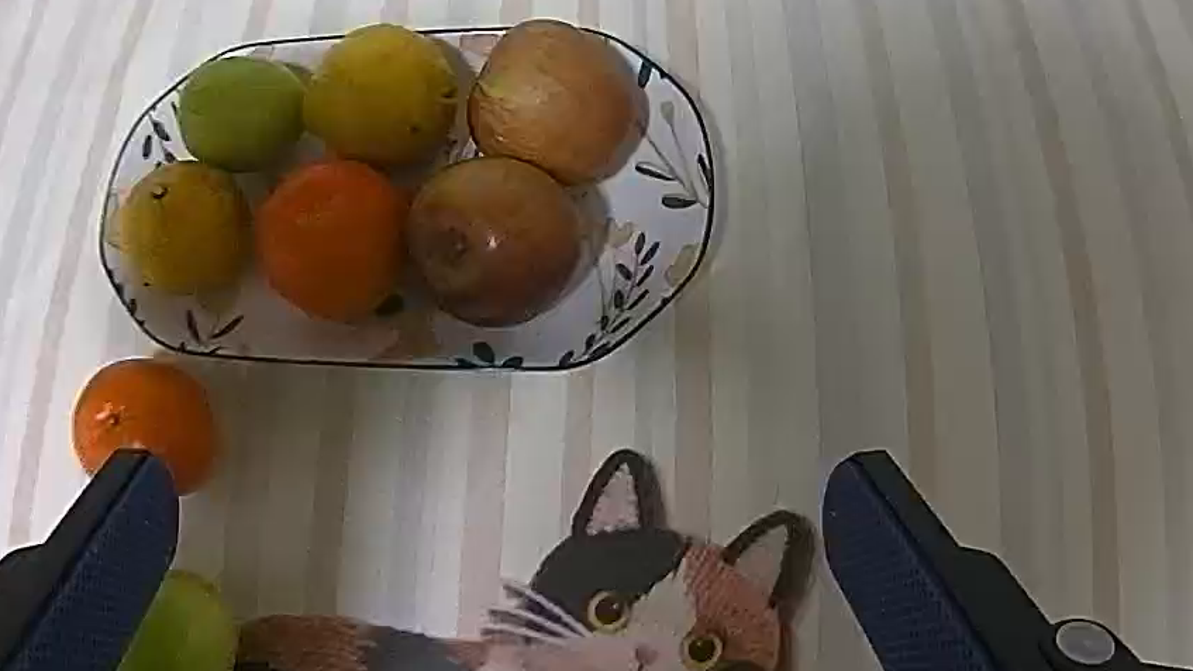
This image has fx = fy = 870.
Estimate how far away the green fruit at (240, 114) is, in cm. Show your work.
Real size ≈ 5.1 cm
Endpoints: (240, 57), (240, 171)
Size in pixels = 171 - 57 = 114 px
Depth = focal length · real size / size in pixels = 870 · 5.1 / 114 = 38.9 cm
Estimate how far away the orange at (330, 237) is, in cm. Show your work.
Real size ≈ 6.2 cm
Endpoints: (330, 161), (330, 319)
Size in pixels = 319 - 161 = 158 px
Depth = focal length · real size / size in pixels = 870 · 6.2 / 158 = 34.1 cm
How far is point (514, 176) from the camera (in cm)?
32.0
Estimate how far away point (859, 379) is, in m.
0.330
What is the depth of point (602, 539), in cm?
32.2
